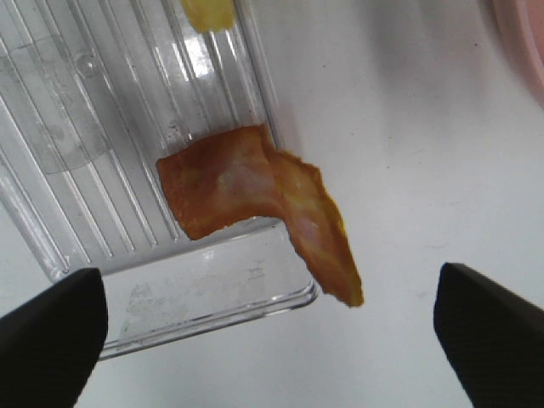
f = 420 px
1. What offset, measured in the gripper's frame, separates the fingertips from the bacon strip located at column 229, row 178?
My fingers reach the bacon strip located at column 229, row 178 once I move 2cm left, 1cm up and 7cm forward.
